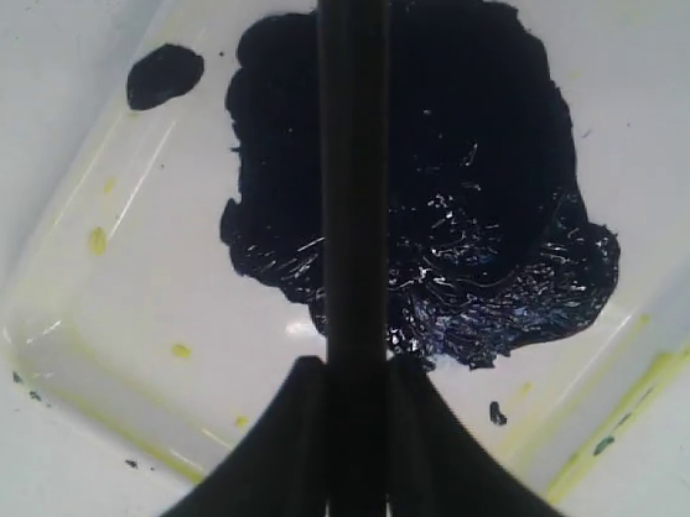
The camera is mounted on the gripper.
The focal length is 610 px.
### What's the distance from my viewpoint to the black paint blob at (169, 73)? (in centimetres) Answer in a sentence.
The black paint blob at (169, 73) appears at a camera distance of 19 cm.

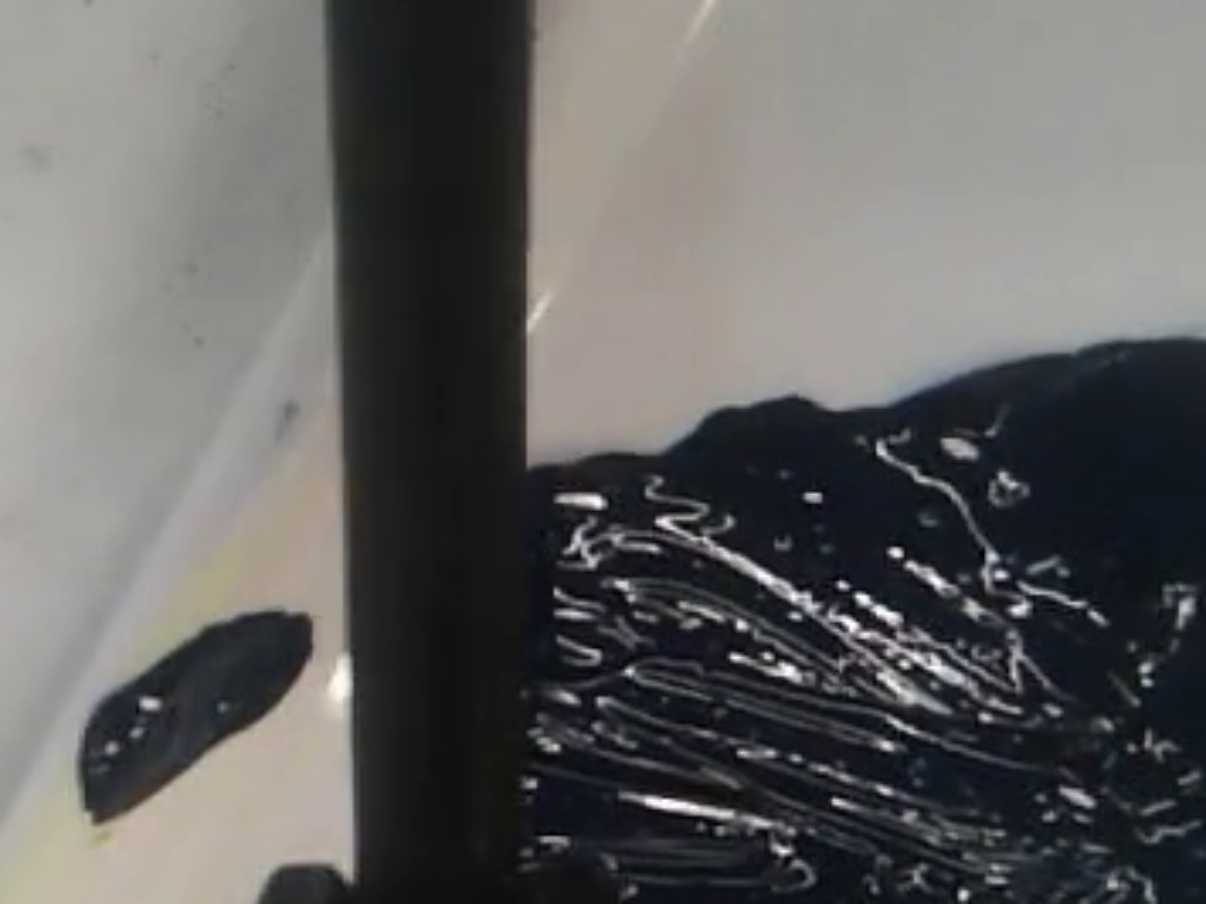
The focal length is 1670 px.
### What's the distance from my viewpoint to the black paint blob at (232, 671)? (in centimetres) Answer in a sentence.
The black paint blob at (232, 671) appears at a camera distance of 15 cm.

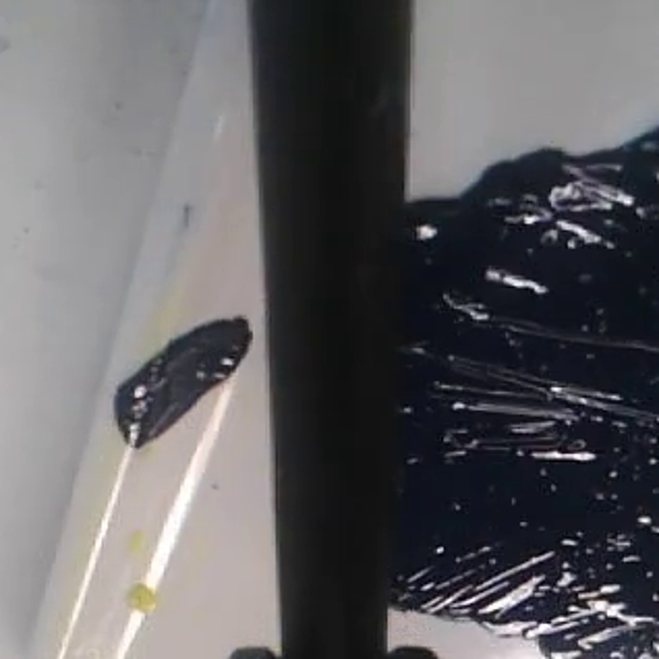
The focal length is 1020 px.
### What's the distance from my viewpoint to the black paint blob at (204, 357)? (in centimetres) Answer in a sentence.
The black paint blob at (204, 357) appears at a camera distance of 15 cm.

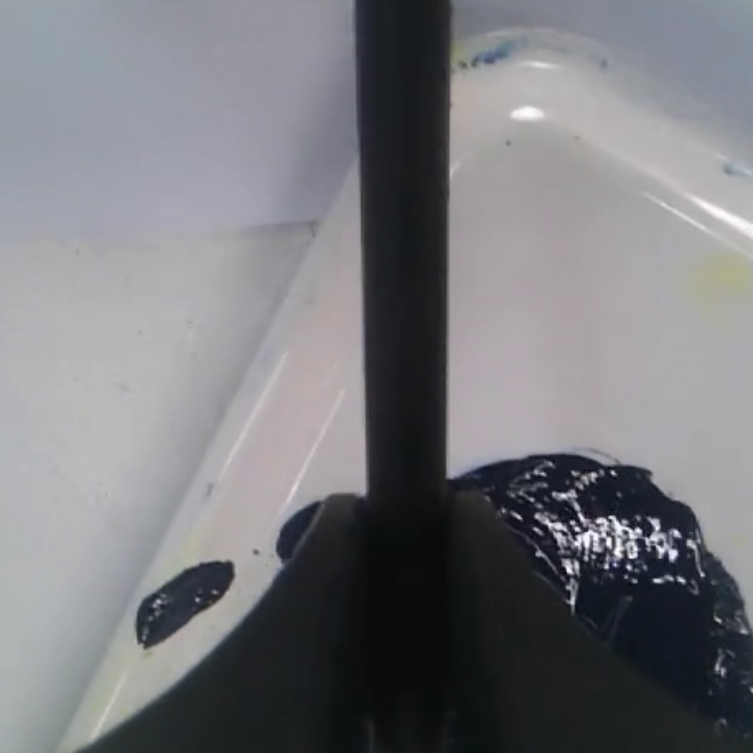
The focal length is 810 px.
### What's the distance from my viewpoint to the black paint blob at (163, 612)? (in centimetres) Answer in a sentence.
The black paint blob at (163, 612) appears at a camera distance of 18 cm.

